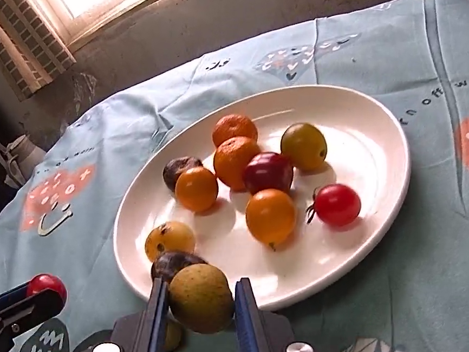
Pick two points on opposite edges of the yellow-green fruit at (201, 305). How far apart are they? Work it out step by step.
True size ≈ 2.7 cm
Endpoints: (199, 264), (203, 333)
Apparent size = √((203 - 199)² + (333 - 264)²) = 69 px
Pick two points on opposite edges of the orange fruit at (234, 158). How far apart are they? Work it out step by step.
True size ≈ 4.2 cm
Endpoints: (224, 183), (243, 137)
Apparent size = √((243 - 224)² + (183 - 137)²) = 50 px
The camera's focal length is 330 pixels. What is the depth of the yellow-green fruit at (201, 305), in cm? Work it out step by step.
Depth = focal length · true size / apparent size = 330 · 2.7 / 69 = 12.9 cm
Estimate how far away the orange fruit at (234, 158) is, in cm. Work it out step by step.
Depth = focal length · true size / apparent size = 330 · 4.2 / 50 = 27.7 cm
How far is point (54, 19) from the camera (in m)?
1.148
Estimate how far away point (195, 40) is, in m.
1.054
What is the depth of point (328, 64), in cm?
35.5
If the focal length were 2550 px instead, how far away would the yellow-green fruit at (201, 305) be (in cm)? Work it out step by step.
Depth = focal length · true size / apparent size = 2550 · 2.7 / 69 = 99.8 cm
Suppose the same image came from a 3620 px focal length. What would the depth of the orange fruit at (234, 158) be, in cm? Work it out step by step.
Depth = focal length · true size / apparent size = 3620 · 4.2 / 50 = 304.1 cm
